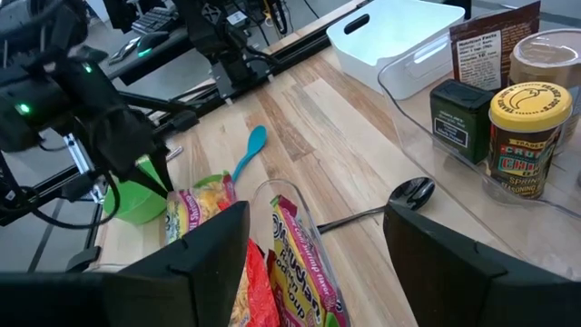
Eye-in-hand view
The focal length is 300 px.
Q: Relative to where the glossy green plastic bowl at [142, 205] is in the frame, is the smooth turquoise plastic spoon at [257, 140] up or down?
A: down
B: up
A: B
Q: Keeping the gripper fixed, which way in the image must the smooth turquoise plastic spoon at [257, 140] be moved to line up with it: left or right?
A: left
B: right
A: B
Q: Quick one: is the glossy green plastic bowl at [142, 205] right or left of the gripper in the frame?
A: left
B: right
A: A
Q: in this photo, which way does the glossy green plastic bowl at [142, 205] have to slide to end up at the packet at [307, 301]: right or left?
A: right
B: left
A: A
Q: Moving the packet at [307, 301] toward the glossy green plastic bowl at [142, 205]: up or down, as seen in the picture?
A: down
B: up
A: B
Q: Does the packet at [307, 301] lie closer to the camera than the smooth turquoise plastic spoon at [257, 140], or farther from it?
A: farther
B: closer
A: B
